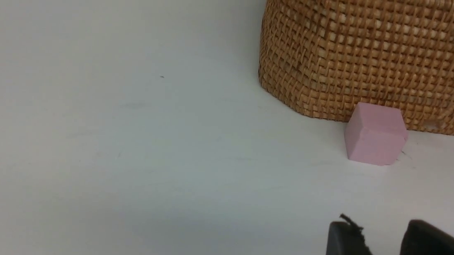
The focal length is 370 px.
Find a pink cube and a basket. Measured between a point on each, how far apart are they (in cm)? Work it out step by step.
Pink cube: at (375, 133), depth ~ 28.5 cm
Basket: at (399, 54), depth ~ 29.0 cm
Difference across the image ~ 6.5 cm
Depth difference = 29.0 - 28.5 = 0.5 cm
Distance = sqrt(difference across the image**2 + depth difference**2) = sqrt(6.5**2 + 0.5**2) = 6.5 cm
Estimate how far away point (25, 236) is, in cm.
21.5
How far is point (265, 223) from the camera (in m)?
0.246
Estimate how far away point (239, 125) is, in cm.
31.8
